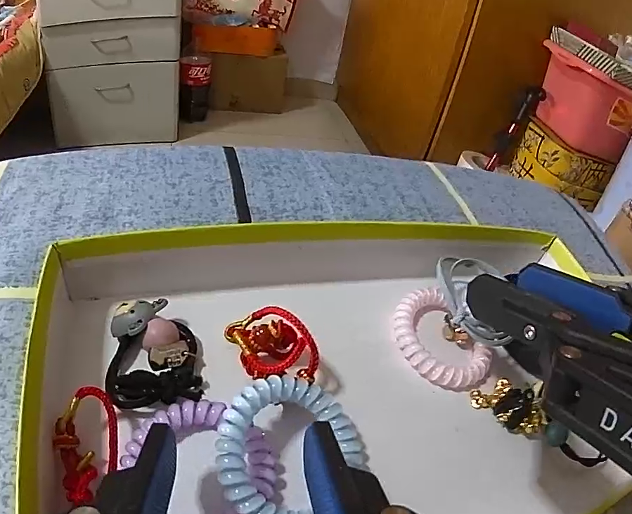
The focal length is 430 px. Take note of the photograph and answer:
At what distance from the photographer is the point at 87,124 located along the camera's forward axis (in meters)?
1.104

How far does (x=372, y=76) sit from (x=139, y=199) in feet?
4.161

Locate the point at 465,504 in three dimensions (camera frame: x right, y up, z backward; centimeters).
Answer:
(6.2, -9.0, -13.9)

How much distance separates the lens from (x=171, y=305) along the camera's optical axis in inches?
6.90

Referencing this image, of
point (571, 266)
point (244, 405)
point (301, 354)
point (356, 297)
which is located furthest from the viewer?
point (571, 266)

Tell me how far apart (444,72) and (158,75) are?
75.0 cm

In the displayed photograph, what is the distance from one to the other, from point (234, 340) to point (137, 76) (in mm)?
1143

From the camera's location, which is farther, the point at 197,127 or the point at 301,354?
the point at 197,127

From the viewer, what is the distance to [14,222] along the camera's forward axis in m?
0.194

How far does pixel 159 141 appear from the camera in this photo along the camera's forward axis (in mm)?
1230

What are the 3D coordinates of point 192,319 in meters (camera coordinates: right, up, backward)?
(-0.051, -0.026, -0.173)

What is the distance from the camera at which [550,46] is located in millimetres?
818

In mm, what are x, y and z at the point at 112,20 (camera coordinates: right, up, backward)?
(-488, 646, -920)

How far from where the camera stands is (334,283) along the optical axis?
0.678ft

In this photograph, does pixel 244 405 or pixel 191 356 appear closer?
pixel 244 405

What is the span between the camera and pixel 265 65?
1372mm

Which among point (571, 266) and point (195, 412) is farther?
point (571, 266)

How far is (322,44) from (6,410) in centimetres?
171.0

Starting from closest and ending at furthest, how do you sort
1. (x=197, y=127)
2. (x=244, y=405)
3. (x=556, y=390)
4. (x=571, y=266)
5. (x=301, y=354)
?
(x=556, y=390), (x=244, y=405), (x=301, y=354), (x=571, y=266), (x=197, y=127)

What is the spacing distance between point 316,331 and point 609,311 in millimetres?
128

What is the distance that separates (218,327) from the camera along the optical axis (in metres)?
0.173

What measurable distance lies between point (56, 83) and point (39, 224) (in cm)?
107.2

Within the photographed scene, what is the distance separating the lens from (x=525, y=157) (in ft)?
3.236
